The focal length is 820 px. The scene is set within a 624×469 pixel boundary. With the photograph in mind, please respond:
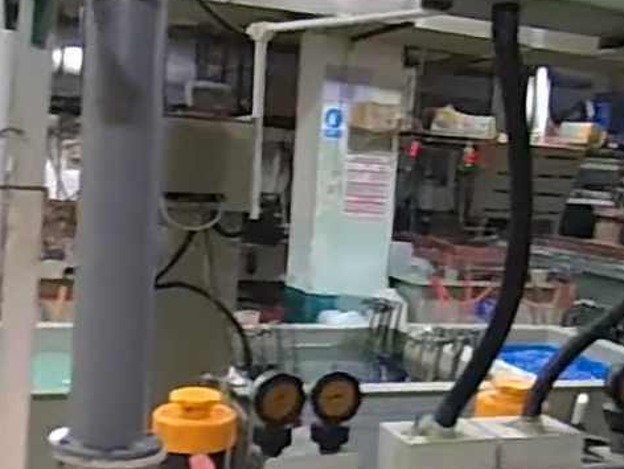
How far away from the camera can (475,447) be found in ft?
4.141

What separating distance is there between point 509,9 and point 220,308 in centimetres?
140.5

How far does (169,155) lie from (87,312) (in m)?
0.974

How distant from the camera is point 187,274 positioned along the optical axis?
2225mm

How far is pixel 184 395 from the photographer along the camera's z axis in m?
1.367

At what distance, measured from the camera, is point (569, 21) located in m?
1.255

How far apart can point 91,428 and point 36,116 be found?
0.441m

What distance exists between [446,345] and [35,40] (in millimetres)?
2191

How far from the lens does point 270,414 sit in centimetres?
115.5

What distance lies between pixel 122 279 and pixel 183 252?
1034 mm

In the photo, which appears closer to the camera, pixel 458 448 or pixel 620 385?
pixel 458 448

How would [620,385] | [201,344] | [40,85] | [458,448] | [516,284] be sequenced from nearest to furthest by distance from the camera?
[40,85]
[516,284]
[458,448]
[620,385]
[201,344]

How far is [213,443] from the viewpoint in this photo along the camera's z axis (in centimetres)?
136.6

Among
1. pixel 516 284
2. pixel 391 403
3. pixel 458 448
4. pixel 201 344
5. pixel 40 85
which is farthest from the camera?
pixel 201 344

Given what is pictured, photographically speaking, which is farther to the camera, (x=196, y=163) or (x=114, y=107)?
(x=196, y=163)

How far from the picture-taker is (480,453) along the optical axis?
126.3 centimetres

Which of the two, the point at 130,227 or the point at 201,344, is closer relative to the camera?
the point at 130,227

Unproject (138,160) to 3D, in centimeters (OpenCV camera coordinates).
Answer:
(-24.6, -10.5, 115.8)

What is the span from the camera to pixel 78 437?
45.11 inches

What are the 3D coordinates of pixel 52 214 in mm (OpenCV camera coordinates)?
(-325, -25, 1023)

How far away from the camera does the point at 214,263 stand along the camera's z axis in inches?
88.80

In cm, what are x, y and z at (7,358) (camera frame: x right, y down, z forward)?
(-38.2, 15.6, 101.9)

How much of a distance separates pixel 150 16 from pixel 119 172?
221 mm
